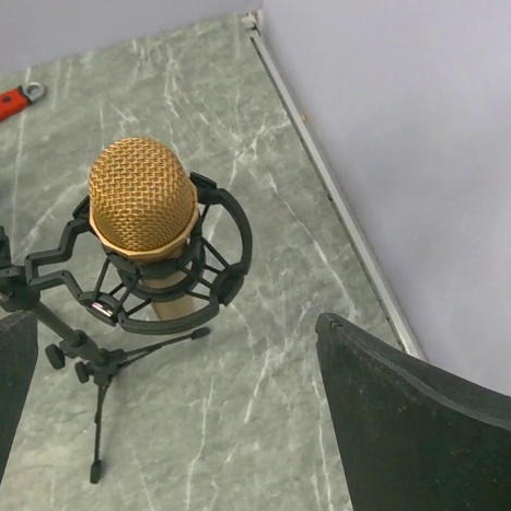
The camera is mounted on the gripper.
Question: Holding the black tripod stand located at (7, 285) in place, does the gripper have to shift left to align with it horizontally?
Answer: Yes.

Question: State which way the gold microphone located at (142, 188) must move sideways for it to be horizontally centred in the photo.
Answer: Right.

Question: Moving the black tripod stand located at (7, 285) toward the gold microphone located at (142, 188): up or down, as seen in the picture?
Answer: Up.

